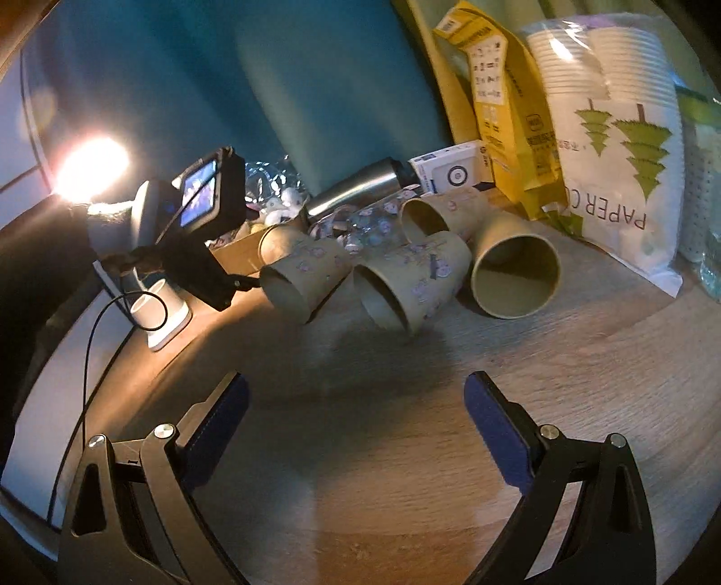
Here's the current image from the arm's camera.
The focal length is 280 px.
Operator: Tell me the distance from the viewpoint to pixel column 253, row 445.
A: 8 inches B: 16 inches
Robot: A
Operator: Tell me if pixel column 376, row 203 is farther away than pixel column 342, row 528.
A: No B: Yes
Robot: B
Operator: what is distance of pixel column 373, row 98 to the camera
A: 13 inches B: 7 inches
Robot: A
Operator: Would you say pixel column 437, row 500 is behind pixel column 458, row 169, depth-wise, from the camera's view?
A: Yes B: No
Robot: B
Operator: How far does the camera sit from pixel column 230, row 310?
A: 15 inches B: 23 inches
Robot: A
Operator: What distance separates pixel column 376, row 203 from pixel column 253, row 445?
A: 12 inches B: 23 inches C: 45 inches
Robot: A
